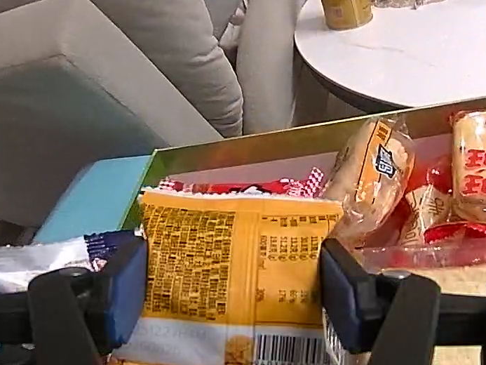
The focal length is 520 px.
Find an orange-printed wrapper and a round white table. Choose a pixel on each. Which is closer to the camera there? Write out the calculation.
Orange-printed wrapper: pixel (371, 177), depth ~ 26.7 cm
Round white table: pixel (473, 58), depth ~ 64.6 cm
Depths: 26.7 < 64.6
Answer: orange-printed wrapper
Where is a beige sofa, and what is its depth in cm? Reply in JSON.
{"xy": [59, 23], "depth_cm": 43.1}
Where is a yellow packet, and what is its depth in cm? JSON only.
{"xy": [227, 255], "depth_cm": 13.0}
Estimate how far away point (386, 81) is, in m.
0.670
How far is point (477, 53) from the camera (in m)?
0.654
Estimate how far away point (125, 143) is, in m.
0.545
